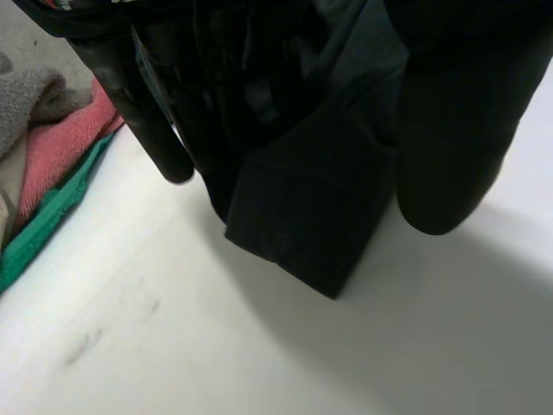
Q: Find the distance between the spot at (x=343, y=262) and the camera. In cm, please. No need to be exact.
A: 13cm
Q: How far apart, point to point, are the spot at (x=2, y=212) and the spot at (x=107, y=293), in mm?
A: 147mm
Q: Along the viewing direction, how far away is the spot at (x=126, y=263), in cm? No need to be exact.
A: 20cm
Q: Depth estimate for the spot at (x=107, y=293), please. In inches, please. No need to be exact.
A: 7in
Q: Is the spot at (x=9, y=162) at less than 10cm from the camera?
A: no
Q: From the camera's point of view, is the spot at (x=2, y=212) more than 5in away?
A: yes
